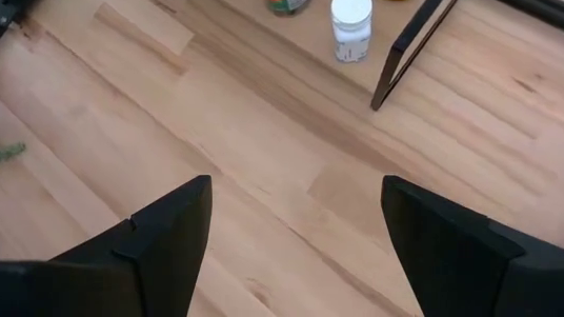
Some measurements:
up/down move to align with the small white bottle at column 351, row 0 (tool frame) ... up: 56 millimeters
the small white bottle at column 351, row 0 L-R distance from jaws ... right: 70 millimeters
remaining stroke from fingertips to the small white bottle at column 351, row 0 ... 260 millimeters
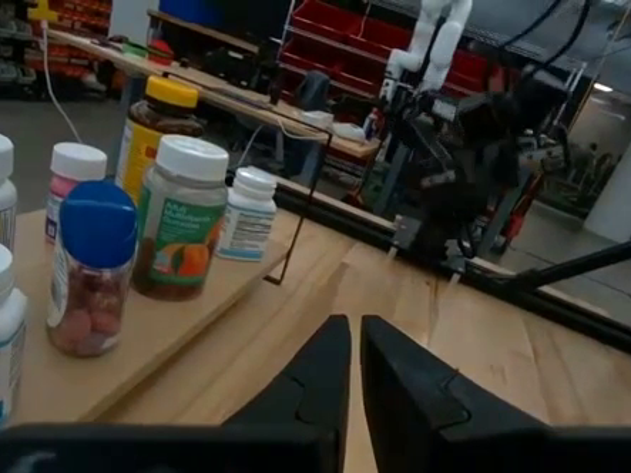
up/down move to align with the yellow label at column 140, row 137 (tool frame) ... up: 17 millimeters
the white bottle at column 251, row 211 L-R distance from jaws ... left: 76 millimeters
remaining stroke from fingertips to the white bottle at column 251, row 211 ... 332 millimeters
